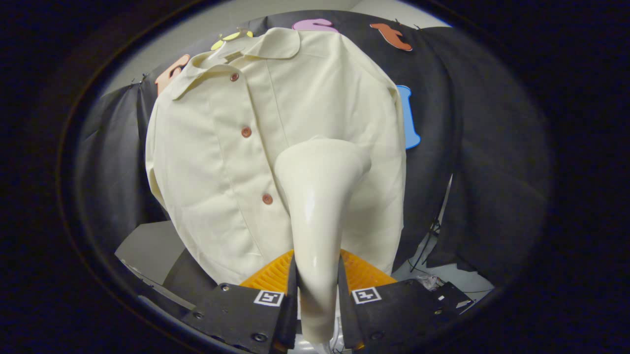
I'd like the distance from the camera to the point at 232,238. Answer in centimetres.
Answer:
20.6
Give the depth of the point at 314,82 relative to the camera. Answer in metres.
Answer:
0.163
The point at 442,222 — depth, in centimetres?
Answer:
77.0
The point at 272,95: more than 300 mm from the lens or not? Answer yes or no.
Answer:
No
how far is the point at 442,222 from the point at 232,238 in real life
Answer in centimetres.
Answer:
109.8
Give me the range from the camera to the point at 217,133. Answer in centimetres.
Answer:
17.0
